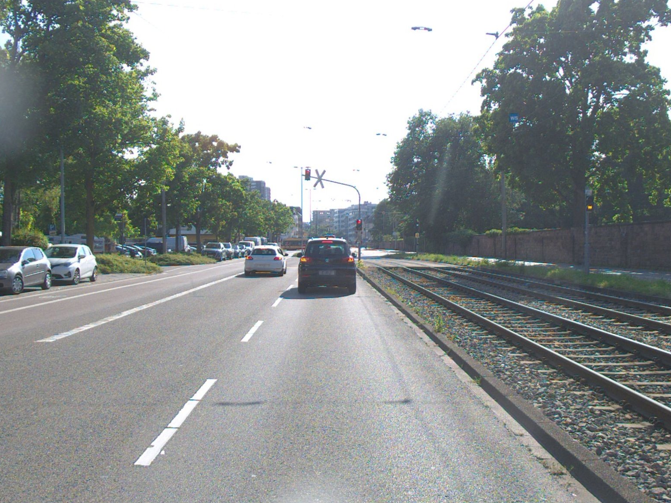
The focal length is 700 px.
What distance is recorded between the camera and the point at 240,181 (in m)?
73.4

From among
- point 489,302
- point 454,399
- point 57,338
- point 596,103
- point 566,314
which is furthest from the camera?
point 596,103

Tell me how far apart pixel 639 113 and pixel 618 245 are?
269 inches

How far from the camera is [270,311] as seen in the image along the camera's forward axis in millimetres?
15283

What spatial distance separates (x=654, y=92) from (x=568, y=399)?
33.6 m

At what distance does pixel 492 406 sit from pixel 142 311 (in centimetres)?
1026

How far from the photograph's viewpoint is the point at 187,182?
59075 mm

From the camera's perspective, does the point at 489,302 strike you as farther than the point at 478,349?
Yes

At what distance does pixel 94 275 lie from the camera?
30.6 meters

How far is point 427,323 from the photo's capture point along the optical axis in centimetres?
1257

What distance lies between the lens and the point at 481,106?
136ft

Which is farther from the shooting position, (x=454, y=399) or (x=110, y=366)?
(x=110, y=366)

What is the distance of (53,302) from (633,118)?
29271 mm

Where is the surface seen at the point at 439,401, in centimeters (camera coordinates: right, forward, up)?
(100, 672, -137)

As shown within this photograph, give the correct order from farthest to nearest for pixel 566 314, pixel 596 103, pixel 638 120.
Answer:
pixel 596 103
pixel 638 120
pixel 566 314

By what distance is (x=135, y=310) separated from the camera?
1552 cm

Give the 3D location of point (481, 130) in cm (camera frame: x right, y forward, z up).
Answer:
(881, 4211, 696)

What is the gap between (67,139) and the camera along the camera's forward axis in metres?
29.9

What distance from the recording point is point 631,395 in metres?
6.96

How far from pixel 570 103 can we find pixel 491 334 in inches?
1425

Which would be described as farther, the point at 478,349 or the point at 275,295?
the point at 275,295

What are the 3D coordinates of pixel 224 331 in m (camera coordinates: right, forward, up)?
(-1.91, 12.03, -1.30)

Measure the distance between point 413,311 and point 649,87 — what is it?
26.8m
